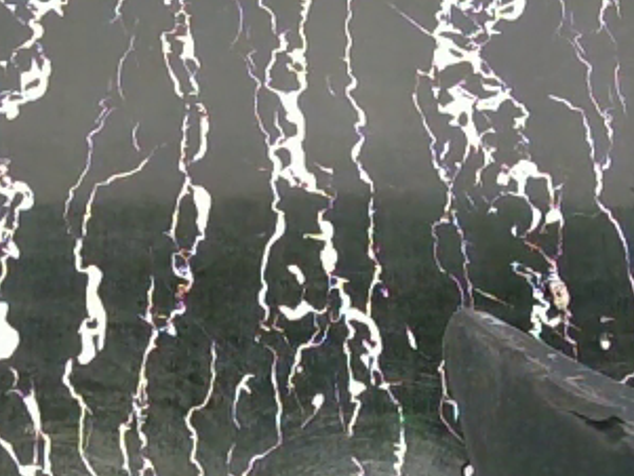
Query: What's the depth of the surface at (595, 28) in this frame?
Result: Roughly 51.2 cm from the viewpoint.
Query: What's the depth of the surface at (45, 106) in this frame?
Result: Roughly 46.0 cm from the viewpoint.
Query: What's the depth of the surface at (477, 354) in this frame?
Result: Roughly 14.1 cm from the viewpoint.
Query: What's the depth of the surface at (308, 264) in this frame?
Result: Roughly 44.7 cm from the viewpoint.
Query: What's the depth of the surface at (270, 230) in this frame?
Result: Roughly 45.1 cm from the viewpoint.
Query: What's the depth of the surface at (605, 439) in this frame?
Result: Roughly 9.4 cm from the viewpoint.
